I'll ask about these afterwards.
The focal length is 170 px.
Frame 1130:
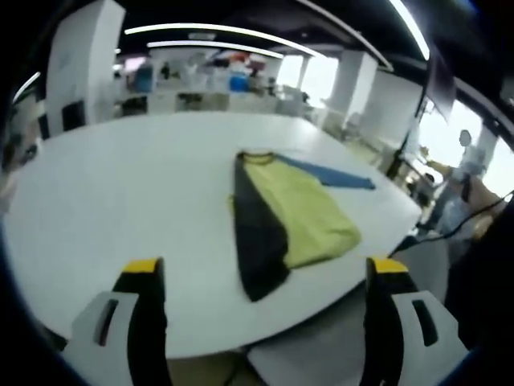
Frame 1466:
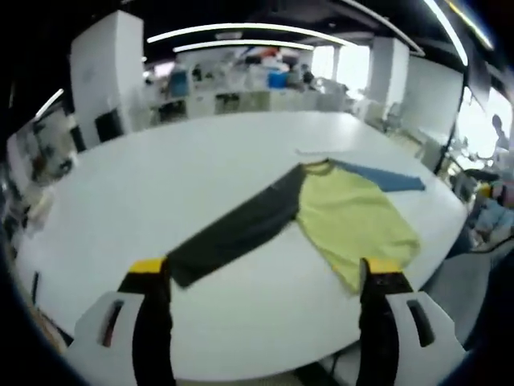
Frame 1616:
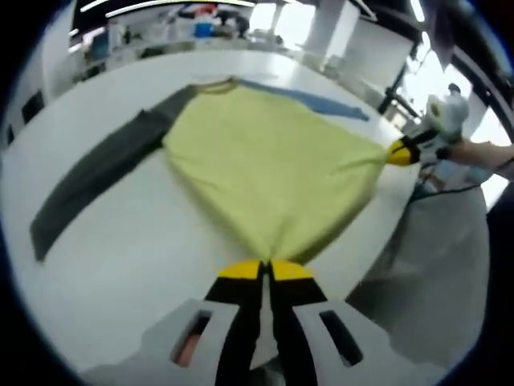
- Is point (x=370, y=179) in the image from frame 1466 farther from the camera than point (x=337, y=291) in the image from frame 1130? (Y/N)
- Y.
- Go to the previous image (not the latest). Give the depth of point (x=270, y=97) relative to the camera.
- ~2.17 m.
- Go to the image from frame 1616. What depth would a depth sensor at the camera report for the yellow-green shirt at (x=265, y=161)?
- ~0.22 m.
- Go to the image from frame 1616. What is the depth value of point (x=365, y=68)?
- ~3.25 m.
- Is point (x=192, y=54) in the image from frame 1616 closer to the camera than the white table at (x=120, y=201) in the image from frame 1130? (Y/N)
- N.
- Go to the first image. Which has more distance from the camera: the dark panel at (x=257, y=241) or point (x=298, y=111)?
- Point (x=298, y=111).
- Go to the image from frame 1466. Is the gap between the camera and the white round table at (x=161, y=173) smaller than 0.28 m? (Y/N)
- N.
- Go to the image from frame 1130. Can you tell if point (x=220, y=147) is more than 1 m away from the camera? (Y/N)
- N.
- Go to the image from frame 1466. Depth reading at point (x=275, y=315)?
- ~0.22 m.
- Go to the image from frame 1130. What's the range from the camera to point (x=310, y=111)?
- ~2.78 m.
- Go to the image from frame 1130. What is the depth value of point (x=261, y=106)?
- ~2.44 m.
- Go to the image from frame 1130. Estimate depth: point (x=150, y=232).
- ~0.28 m.
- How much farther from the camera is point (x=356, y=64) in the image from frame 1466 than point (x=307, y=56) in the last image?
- 1.38 m.
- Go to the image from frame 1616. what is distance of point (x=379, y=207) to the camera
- ~0.23 m.
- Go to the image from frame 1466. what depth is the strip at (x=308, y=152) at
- ~0.63 m.
